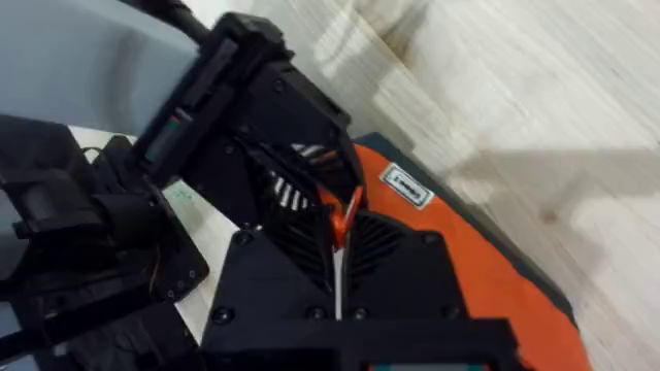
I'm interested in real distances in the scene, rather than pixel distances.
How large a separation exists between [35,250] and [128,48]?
0.241 metres

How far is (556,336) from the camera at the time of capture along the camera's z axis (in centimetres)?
23.0

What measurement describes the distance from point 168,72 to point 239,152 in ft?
0.169

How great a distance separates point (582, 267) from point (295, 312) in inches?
10.00

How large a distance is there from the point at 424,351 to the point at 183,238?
0.367m

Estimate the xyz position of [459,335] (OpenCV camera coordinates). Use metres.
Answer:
(0.033, 0.042, 0.100)

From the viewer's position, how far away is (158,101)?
0.180 m

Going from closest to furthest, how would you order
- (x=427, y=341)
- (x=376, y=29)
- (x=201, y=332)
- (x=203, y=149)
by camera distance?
(x=427, y=341)
(x=203, y=149)
(x=376, y=29)
(x=201, y=332)

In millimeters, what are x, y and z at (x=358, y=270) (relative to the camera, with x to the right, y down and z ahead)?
(9, 33, 137)

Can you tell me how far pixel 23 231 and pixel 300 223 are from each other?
258 millimetres

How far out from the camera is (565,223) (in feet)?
0.921

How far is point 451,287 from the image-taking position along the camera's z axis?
125 mm

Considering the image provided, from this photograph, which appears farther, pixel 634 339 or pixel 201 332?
pixel 201 332

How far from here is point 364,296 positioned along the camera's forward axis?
0.123 metres

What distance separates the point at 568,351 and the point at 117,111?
0.930ft

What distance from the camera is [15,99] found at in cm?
13.6

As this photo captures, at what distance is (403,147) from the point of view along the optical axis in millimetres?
324

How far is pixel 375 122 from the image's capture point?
33.2 centimetres

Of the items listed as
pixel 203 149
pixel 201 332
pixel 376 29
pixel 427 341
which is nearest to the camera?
pixel 427 341

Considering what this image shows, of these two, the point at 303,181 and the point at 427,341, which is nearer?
the point at 427,341

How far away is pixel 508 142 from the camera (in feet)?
0.961

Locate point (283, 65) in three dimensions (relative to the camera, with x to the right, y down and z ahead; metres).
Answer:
(-0.026, -0.058, 0.192)

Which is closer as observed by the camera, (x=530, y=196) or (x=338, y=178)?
(x=338, y=178)
